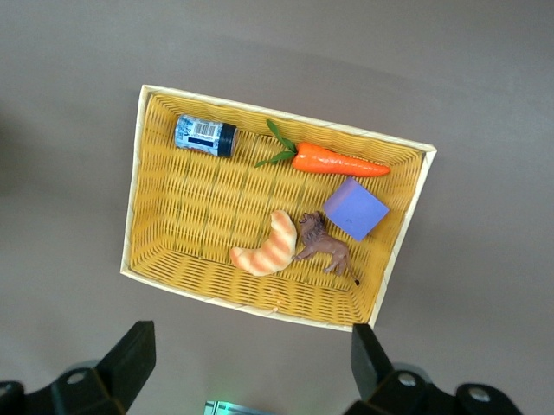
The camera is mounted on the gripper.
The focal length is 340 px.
Not the length, the width: how wide is the yellow basket seen at (199, 205)?
Answer:
About 0.376 metres.
Range to the yellow basket seen at (199, 205)?
Answer:
About 0.523 metres.
